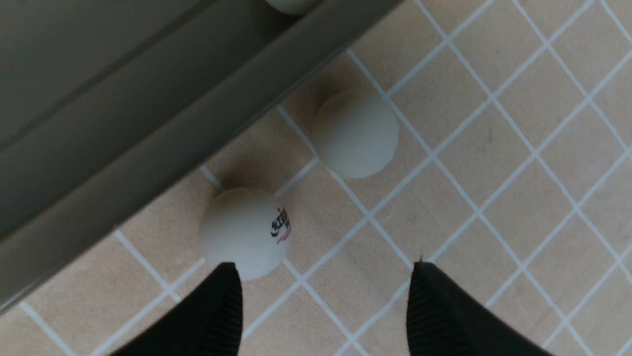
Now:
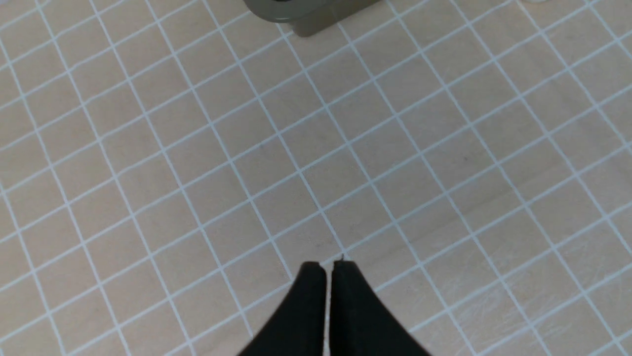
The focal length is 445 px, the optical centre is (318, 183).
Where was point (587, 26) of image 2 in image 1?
[440, 189]
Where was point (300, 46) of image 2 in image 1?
out of view
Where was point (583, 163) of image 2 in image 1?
out of view
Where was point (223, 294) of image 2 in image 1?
out of view
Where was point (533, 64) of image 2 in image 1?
[369, 271]
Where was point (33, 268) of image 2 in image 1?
out of view
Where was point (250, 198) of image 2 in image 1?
out of view
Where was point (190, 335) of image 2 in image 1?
out of view
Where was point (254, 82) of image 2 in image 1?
out of view
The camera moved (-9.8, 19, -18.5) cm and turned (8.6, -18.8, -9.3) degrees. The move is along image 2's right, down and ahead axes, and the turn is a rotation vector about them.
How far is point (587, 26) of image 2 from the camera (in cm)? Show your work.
Same point in image 1: (440, 189)
Lens distortion: small
Without the rotation = (440, 189) rotated by (-8.6, 18.8, 9.3) degrees = (614, 300)
Disparity in y = 300 - 26 = 274 px
Pixels from centre = 300 - 183 = 117 px
Depth = (focal length · move down - pixels from centre · move ahead) / disparity = (445 · 19 - 117 · (-18.5)) / 274 = (8455 - (-2164.5)) / 274 = 10619.5 / 274 = 38.8 cm
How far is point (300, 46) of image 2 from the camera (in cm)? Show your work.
Same point in image 1: out of view, so can't triangulate
Estimated depth ≈ 40.8 cm
